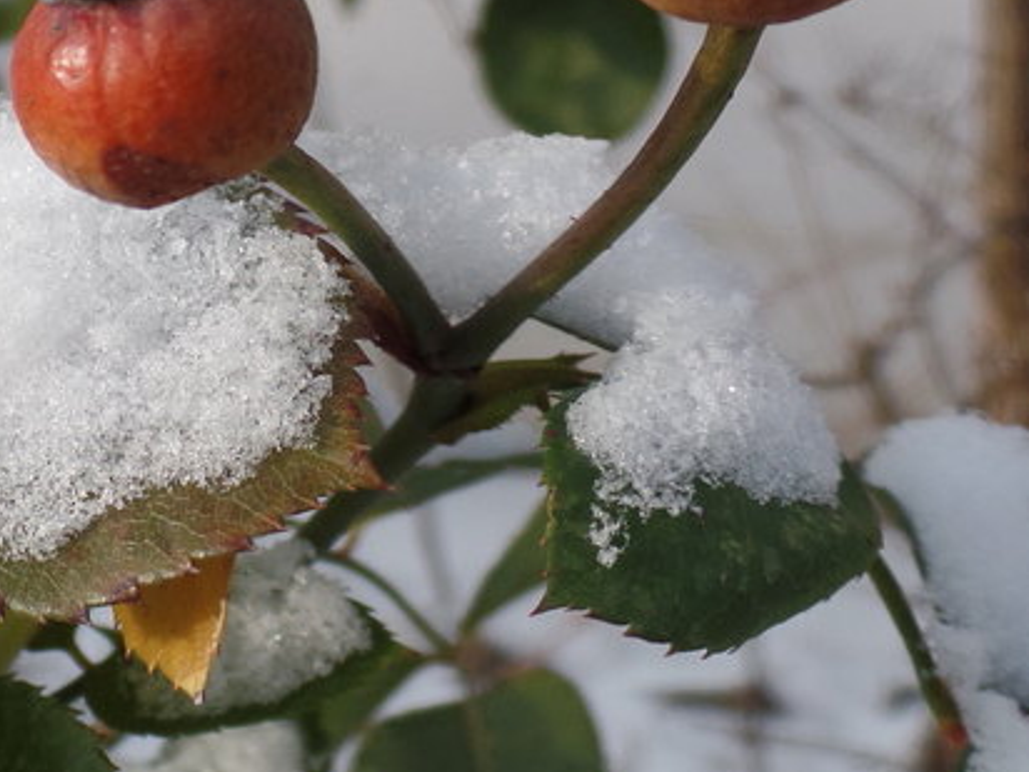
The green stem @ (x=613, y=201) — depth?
around 12.9 cm
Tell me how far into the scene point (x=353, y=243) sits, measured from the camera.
around 13.4 cm
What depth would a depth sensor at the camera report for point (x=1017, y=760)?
around 14.3 cm
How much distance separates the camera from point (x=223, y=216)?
around 13.8 cm
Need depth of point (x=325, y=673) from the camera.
around 15.5 cm
